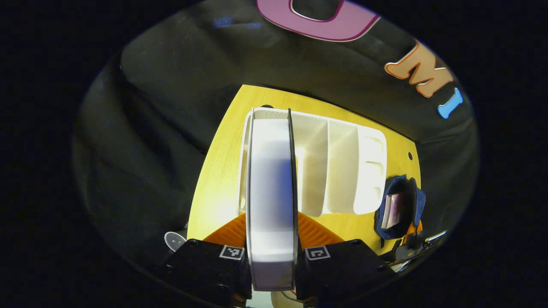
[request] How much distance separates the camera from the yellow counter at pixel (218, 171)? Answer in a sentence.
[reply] The camera depth at the yellow counter at pixel (218, 171) is 16.3 inches.
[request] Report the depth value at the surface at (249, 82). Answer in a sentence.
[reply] From the lens, the surface at (249, 82) is about 19.4 inches away.
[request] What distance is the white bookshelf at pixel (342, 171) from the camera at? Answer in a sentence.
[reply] The depth of the white bookshelf at pixel (342, 171) is 14.1 inches.
